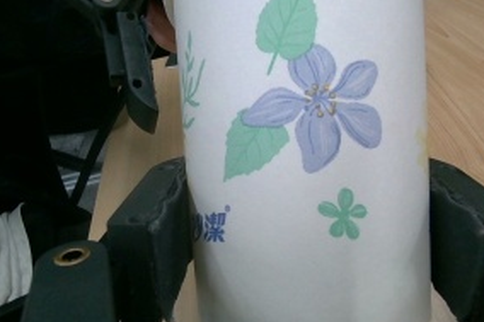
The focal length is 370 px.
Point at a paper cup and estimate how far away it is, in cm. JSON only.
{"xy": [299, 31], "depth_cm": 6.8}
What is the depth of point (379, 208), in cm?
7.1
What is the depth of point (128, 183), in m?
0.337
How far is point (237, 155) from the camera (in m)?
0.072
